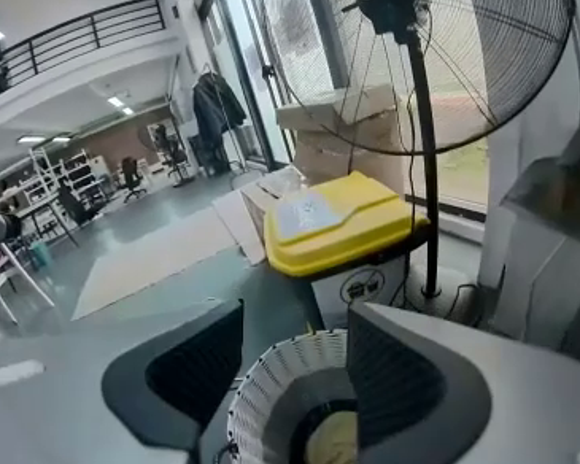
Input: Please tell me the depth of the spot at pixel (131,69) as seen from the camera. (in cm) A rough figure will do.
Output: It's roughly 331 centimeters from the lens.
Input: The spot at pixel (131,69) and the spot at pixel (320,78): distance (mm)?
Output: Roughly 4114 millimeters in a straight line.
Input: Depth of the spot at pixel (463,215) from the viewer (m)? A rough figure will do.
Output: It's 1.12 meters away.
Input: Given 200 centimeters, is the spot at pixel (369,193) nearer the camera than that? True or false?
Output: true
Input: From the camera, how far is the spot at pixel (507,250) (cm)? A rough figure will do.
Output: The depth is 70 centimeters.
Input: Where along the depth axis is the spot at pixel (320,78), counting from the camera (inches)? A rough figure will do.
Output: I'd say 59 inches.
